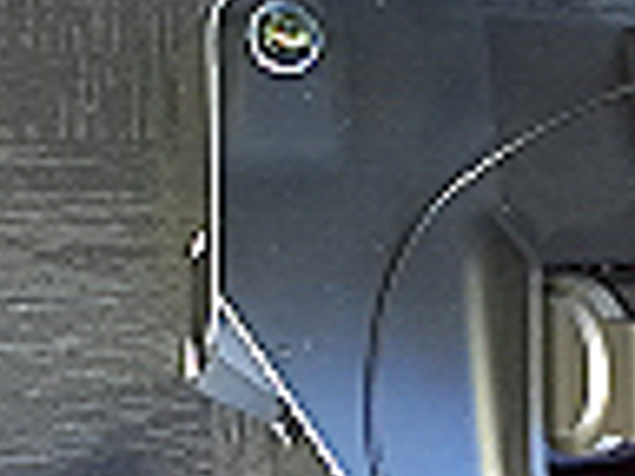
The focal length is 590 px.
**Where along the depth axis is pixel [16, 56], counting from the camera in inches?**
Seen from the camera, pixel [16, 56] lies at a depth of 25.8 in.

**How far off is pixel [360, 267] from whoever took this picture in inches?**
Seen from the camera, pixel [360, 267] lies at a depth of 16.9 in.

**I want the one farther from the camera, pixel [532, 155] or pixel [89, 399].**
Of the two, pixel [532, 155] and pixel [89, 399], the farther is pixel [89, 399].

**For this image, determine the depth of pixel [492, 181]. Answer in inches.**
From the lens, pixel [492, 181] is about 18.5 in away.

**Quick one: depth of pixel [135, 300] in inches?**
Pixel [135, 300] has a depth from the camera of 26.2 in.

